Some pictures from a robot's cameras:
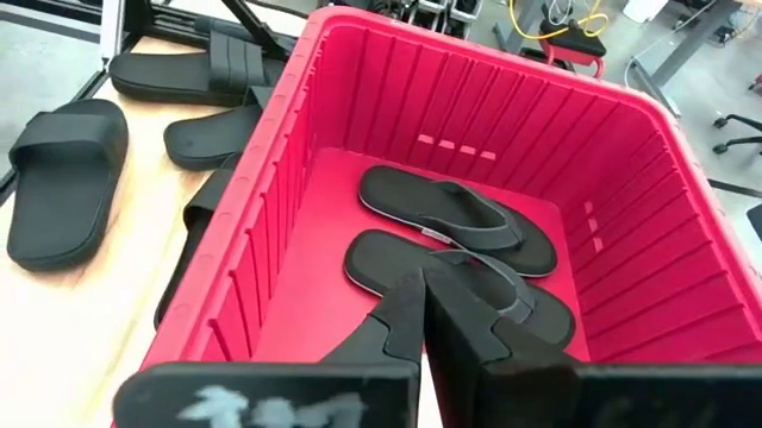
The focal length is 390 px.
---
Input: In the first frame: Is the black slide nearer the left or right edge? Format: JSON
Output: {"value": "left"}
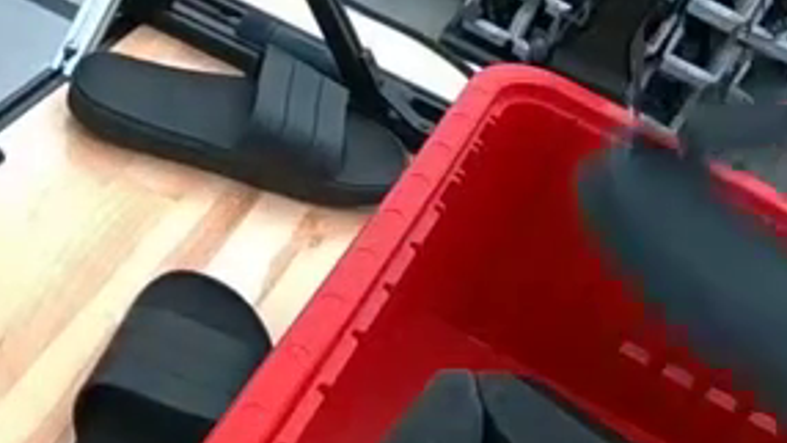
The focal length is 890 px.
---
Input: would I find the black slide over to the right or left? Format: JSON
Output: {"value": "left"}
